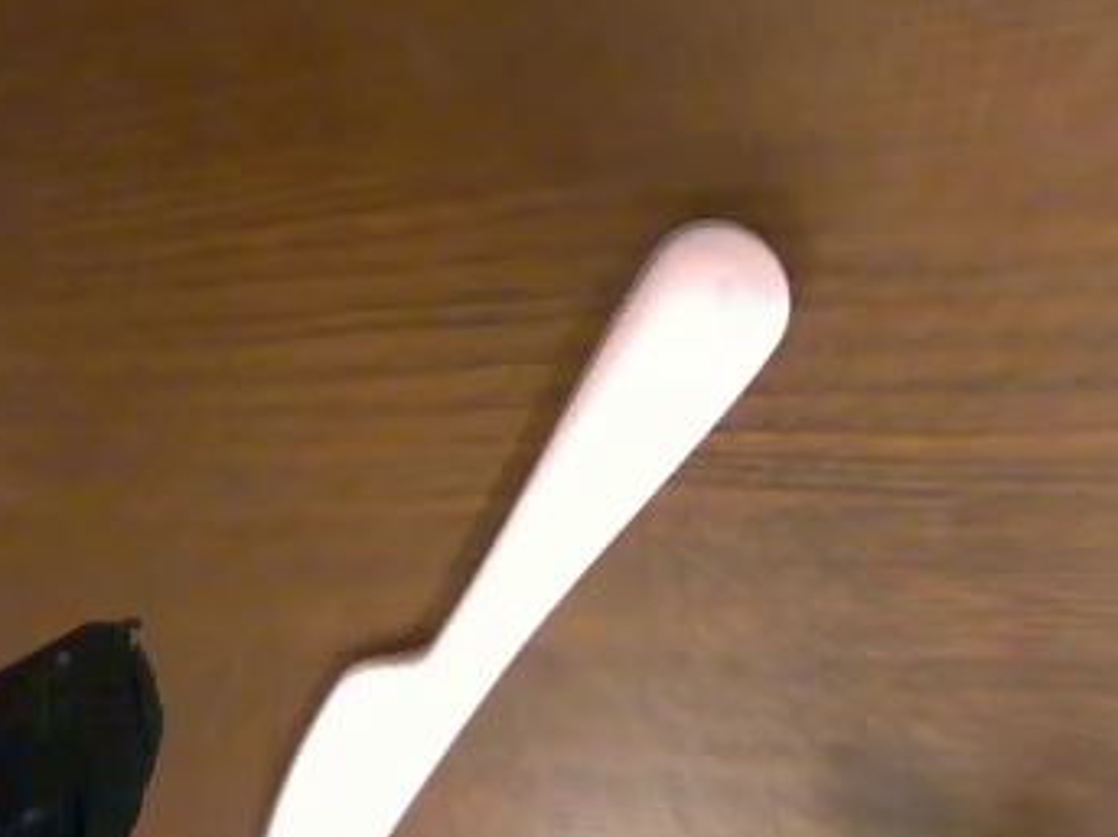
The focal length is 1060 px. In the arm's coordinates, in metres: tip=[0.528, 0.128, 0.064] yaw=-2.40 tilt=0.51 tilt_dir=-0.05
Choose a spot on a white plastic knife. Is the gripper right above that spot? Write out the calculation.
White plastic knife: pixel (591, 480)
Spot straight below the gripper: (820, 491)
Gap right in the image ≈ -0.036 m
Gap up in the image ≈ -0.002 m
Image right, in the arm's axes = (cos(yaw), sin(yaw)) = (cos(-2.40), sin(-2.40)) = (-0.737, -0.675)
Image up, in the arm's axes = (-sin(yaw), cos(yaw)) = (0.675, -0.737)
Move = gap right × image right + gap up × image up = -0.036 × (-0.737, -0.675) + (-0.002) × (0.675, -0.737) = (0.025, 0.026) m
Goal = tip + move = (0.528, 0.128) + (0.025, 0.026) = (0.553, 0.154) m
Distance to move = √(0.025² + 0.026²) = 0.036 m
Lined up (within 0.02 m)? 0.036 ≥ 0.02, so no
